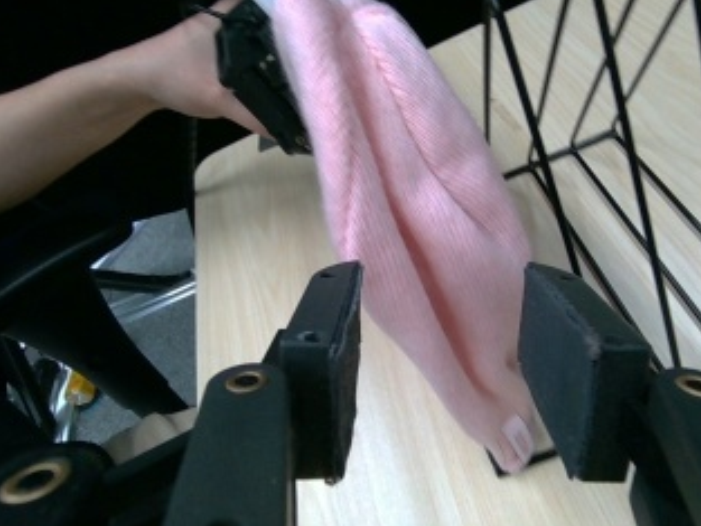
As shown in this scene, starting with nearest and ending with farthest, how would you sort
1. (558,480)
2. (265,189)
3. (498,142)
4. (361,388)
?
(558,480) < (361,388) < (498,142) < (265,189)

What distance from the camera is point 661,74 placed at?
1.126 feet

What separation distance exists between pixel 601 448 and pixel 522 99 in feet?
0.421

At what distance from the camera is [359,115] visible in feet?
0.471

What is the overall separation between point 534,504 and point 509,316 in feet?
0.377

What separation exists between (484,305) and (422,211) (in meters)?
0.040

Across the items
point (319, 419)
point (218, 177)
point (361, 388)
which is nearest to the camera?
point (319, 419)

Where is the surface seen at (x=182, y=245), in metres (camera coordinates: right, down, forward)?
(-0.488, -0.053, 1.479)

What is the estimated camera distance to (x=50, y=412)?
4.129 feet

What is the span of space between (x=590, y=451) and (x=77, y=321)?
20.28 inches

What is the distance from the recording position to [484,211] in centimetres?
15.3

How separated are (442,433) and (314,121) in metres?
0.187

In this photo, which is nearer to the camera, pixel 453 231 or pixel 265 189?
pixel 453 231

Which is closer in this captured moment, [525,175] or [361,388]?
[361,388]

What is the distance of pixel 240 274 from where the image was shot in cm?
38.8

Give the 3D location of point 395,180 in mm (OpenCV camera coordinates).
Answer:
(14, -25, 146)

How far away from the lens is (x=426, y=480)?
248 mm

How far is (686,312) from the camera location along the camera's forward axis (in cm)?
24.3

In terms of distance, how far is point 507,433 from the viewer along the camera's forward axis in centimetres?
20.7

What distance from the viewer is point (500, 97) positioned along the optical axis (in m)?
0.388

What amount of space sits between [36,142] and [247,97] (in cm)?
17.5

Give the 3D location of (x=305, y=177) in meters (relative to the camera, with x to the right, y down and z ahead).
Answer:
(-0.037, -0.074, 0.426)
